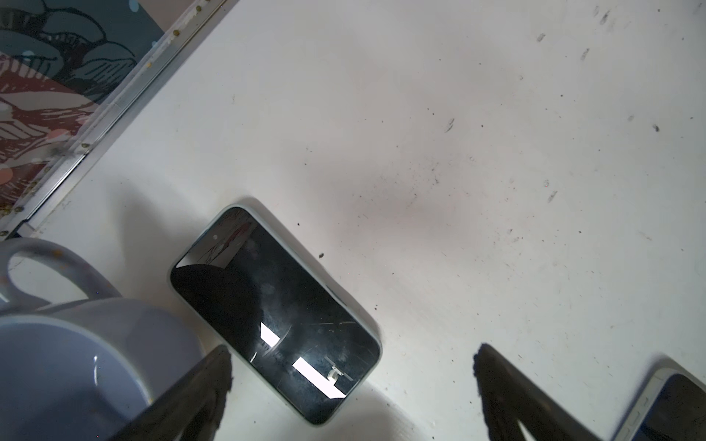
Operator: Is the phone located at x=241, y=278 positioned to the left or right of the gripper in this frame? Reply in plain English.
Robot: I'm going with left.
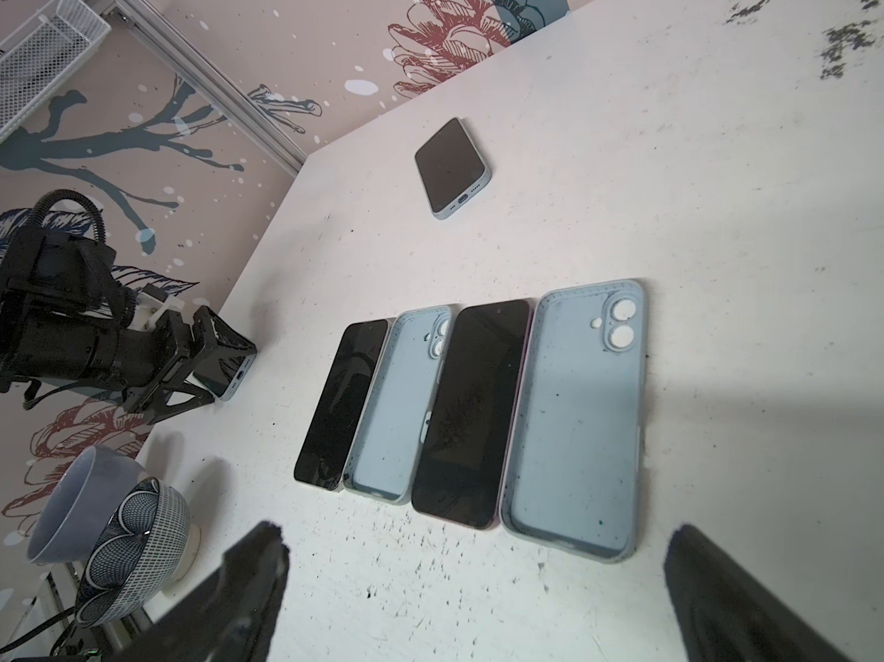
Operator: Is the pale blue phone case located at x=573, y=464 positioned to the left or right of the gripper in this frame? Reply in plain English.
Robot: I'm going with right.
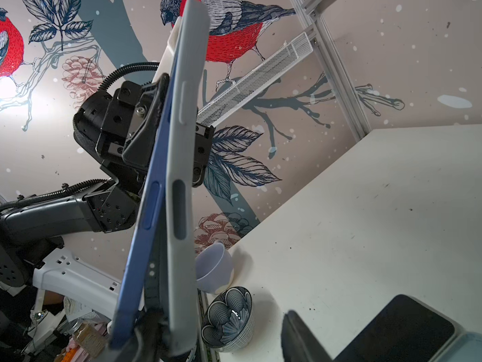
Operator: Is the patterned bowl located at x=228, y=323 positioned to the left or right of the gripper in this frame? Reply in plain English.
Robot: I'm going with right.
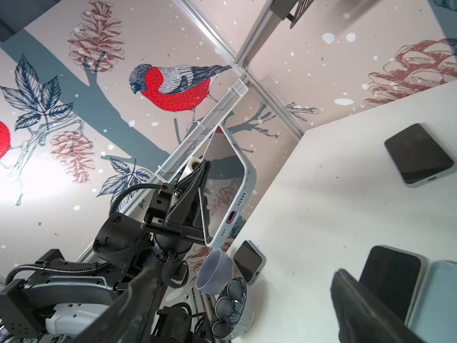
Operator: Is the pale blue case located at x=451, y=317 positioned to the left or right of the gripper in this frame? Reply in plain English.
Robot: I'm going with right.
